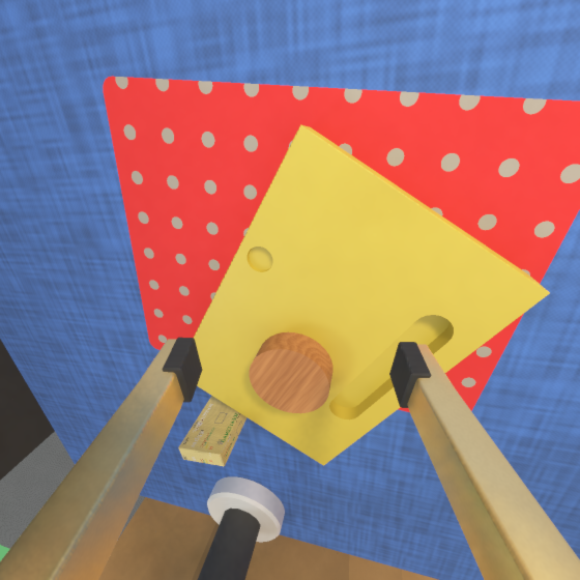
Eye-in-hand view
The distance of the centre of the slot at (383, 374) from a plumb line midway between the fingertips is 3.0 inches.
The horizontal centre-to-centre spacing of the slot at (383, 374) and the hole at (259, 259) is 4.3 inches.
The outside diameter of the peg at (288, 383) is 2.1 inches.
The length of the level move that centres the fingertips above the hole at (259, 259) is 1.6 inches.
